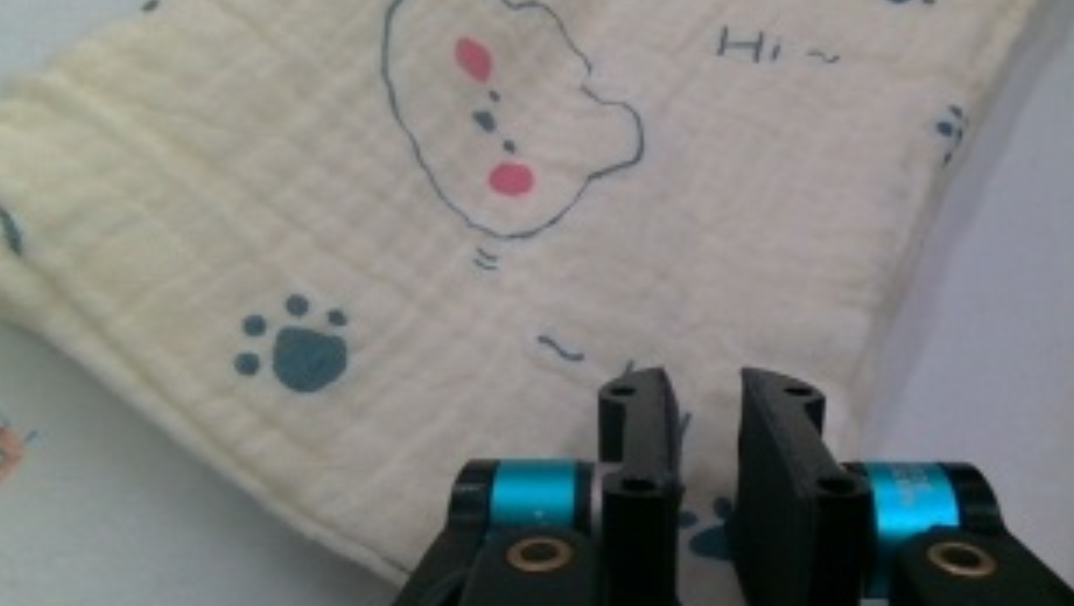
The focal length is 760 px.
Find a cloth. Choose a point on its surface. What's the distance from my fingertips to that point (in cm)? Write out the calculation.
Where the fingertips would meet: at (695, 449), depth ~ 11.4 cm
Cloth: at (355, 204), depth ~ 12.5 cm
Forward = object depth - fingertip depth = 12.5 - 11.4 = 1.1 cm
Right of the fingertips ~ -5.5 cm
Down from the fingertips ~ -3.9 cm
Total distance = sqrt(forward**2 + right**2 + down**2) = sqrt(1.1**2 + (-5.5)**2 + (-3.9)**2) = 6.8 cm
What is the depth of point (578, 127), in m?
0.153
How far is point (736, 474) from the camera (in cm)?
10.5
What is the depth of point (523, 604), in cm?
6.5
